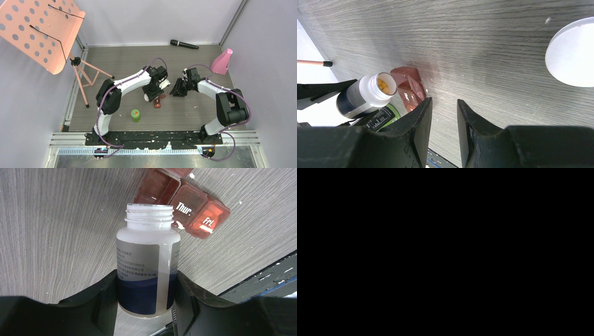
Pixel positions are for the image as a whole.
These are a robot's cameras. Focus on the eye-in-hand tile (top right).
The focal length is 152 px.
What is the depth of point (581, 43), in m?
0.08
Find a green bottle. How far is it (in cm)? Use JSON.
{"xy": [381, 119], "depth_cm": 34.1}
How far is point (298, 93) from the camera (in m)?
0.15
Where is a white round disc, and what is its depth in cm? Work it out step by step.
Pixel: (573, 52)
Opposite edges: (569, 24), (569, 84)
Apparent size = 84 - 24 = 60 px
Actual size ≈ 3.7 cm
Depth = focal length · actual size / apparent size = 152 · 3.7 / 60 = 9.4 cm
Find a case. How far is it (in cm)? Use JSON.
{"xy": [409, 88], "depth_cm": 21.9}
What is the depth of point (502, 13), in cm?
11.0
